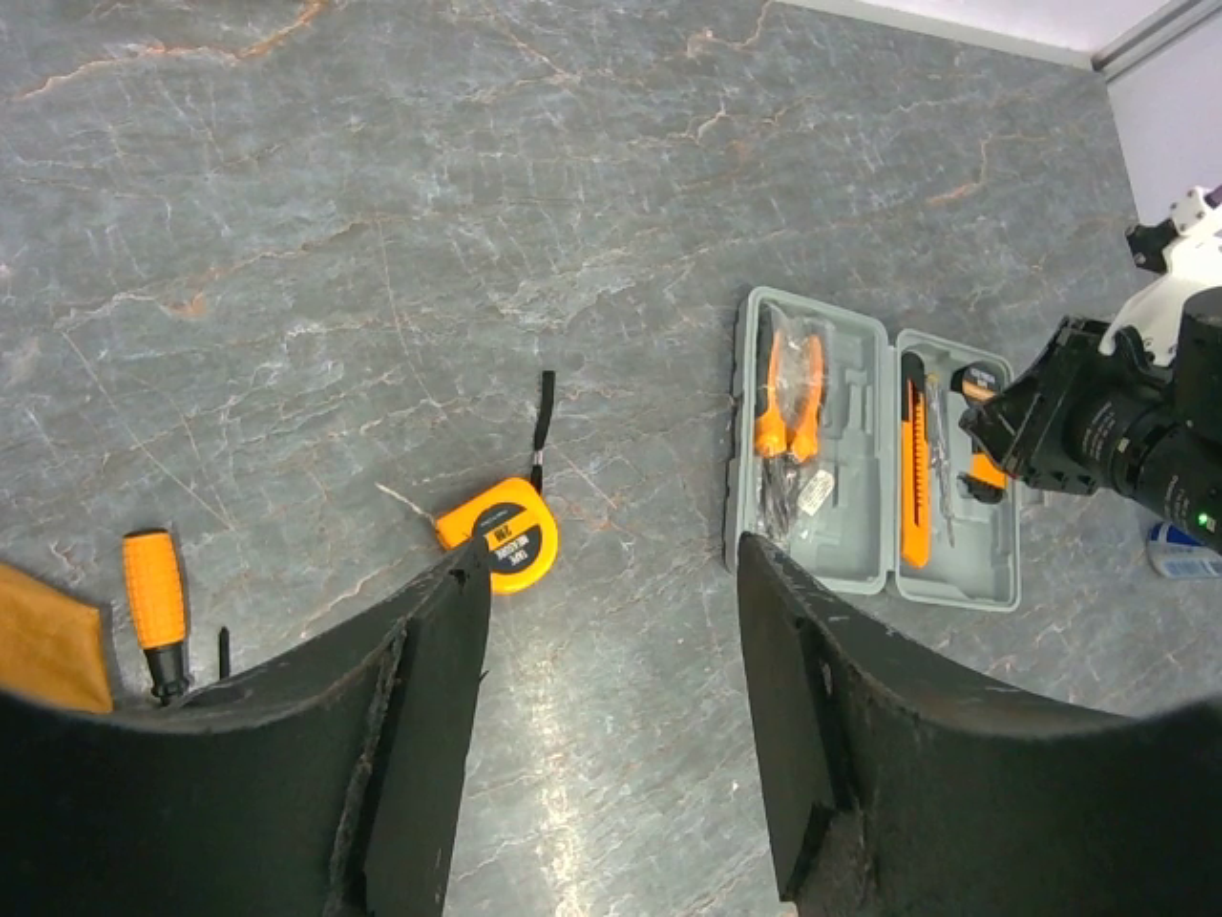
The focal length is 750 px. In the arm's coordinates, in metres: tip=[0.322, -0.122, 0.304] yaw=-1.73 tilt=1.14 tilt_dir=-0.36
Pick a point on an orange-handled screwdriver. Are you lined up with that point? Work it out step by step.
Orange-handled screwdriver: at (149, 562)
Spot straight below the gripper: (415, 610)
Offset right in the picture ≈ -0.127 m
Offset up in the picture ≈ 0.020 m
Picture right, in the arm's axes = (cos(yaw), sin(yaw)) = (cos(-1.73), sin(-1.73)) = (-0.159, -0.987)
Picture up, in the arm's axes = (-sin(yaw), cos(yaw)) = (0.987, -0.159)
Move = offset right × picture right + offset up × picture up = -0.127 × (-0.159, -0.987) + 0.020 × (0.987, -0.159) = (0.040, 0.122) m
Goal = tip + move = (0.322, -0.122) + (0.040, 0.122) = (0.362, 0.000) m
Length of the move = √(0.040² + 0.122²) = 0.128 m
Lined up (within 0.02 m)? 0.128 ≥ 0.02, so no
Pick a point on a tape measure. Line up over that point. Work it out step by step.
Tape measure: at (510, 516)
Spot straight below the gripper: (415, 610)
Offset right in the picture ≈ 0.047 m
Offset up in the picture ≈ 0.051 m
Picture right, in the arm's axes = (cos(yaw), sin(yaw)) = (cos(-1.73), sin(-1.73)) = (-0.159, -0.987)
Picture up, in the arm's axes = (-sin(yaw), cos(yaw)) = (0.987, -0.159)
Move = offset right × picture right + offset up × picture up = 0.047 × (-0.159, -0.987) + 0.051 × (0.987, -0.159) = (0.043, -0.054) m
Goal = tip + move = (0.322, -0.122) + (0.043, -0.054) = (0.365, -0.176) m
Length of the move = √(0.043² + (-0.054)²) = 0.069 m
Lined up before the move (within 0.02 m)? 0.069 ≥ 0.02, so no
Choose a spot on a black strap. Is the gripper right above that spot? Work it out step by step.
Black strap: at (548, 373)
Spot straight below the gripper: (415, 610)
Offset right in the picture ≈ 0.072 m
Offset up in the picture ≈ 0.144 m
Picture right, in the arm's axes = (cos(yaw), sin(yaw)) = (cos(-1.73), sin(-1.73)) = (-0.159, -0.987)
Picture up, in the arm's axes = (-sin(yaw), cos(yaw)) = (0.987, -0.159)
Move = offset right × picture right + offset up × picture up = 0.072 × (-0.159, -0.987) + 0.144 × (0.987, -0.159) = (0.131, -0.094) m
Goal = tip + move = (0.322, -0.122) + (0.131, -0.094) = (0.453, -0.216) m
Length of the move = √(0.131² + (-0.094)²) = 0.161 m
Lined up (within 0.02 m)? 0.161 ≥ 0.02, so no
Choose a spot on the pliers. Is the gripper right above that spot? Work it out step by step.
Pliers: at (787, 447)
Spot straight below the gripper: (415, 610)
Offset right in the picture ≈ 0.234 m
Offset up in the picture ≈ 0.107 m
Picture right, in the arm's axes = (cos(yaw), sin(yaw)) = (cos(-1.73), sin(-1.73)) = (-0.159, -0.987)
Picture up, in the arm's axes = (-sin(yaw), cos(yaw)) = (0.987, -0.159)
Move = offset right × picture right + offset up × picture up = 0.234 × (-0.159, -0.987) + 0.107 × (0.987, -0.159) = (0.068, -0.248) m
Goal = tip + move = (0.322, -0.122) + (0.068, -0.248) = (0.390, -0.370) m
Length of the move = √(0.068² + (-0.248)²) = 0.257 m
Lined up (within 0.02 m)? 0.257 ≥ 0.02, so no
